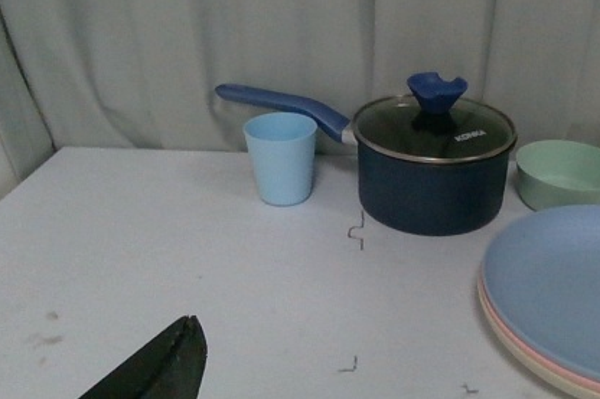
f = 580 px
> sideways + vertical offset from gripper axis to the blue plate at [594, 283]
right: 18.5 centimeters, then down: 24.5 centimeters
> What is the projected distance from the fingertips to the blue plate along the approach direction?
around 32.4 centimeters
